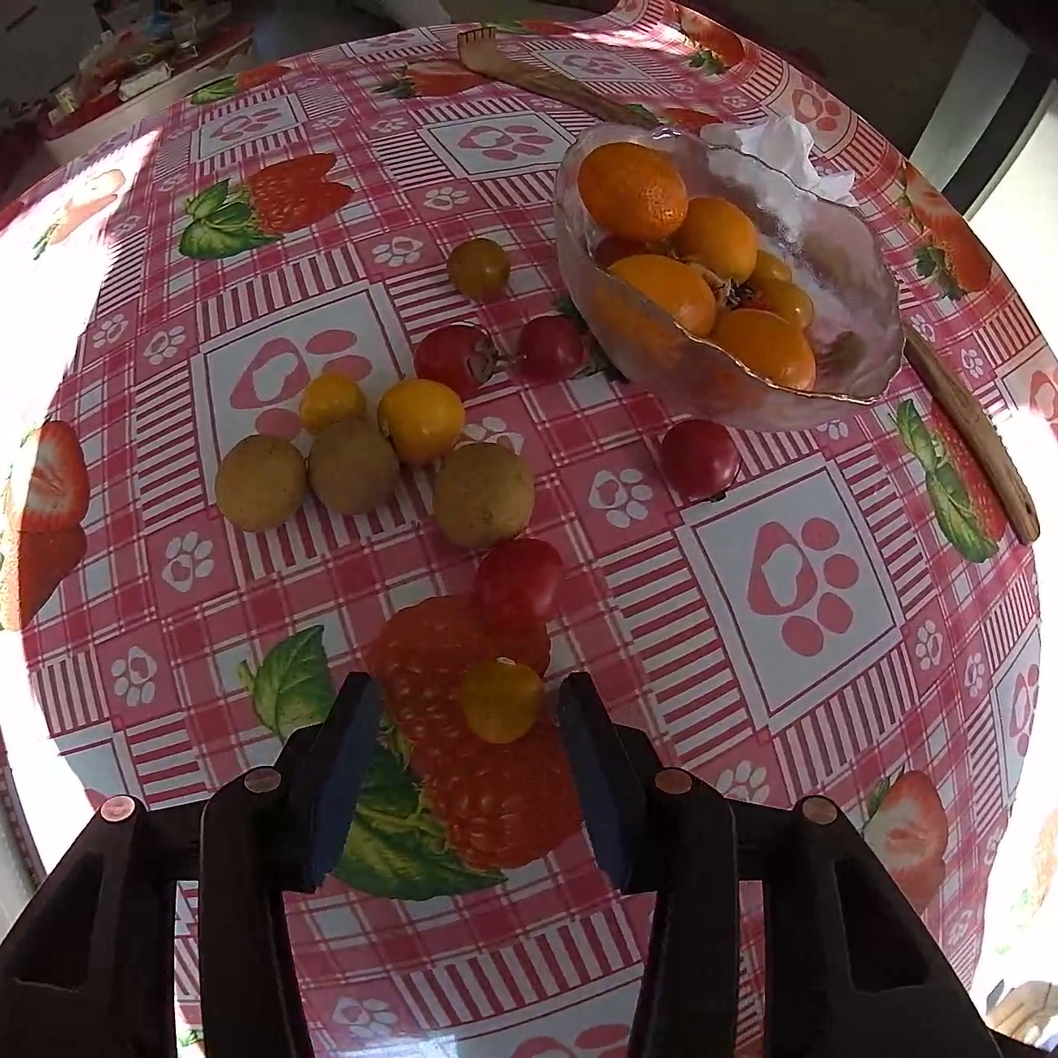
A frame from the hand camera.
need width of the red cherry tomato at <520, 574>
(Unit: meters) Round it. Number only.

0.02

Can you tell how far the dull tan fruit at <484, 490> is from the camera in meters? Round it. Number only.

0.12

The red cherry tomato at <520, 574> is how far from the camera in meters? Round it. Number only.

0.12

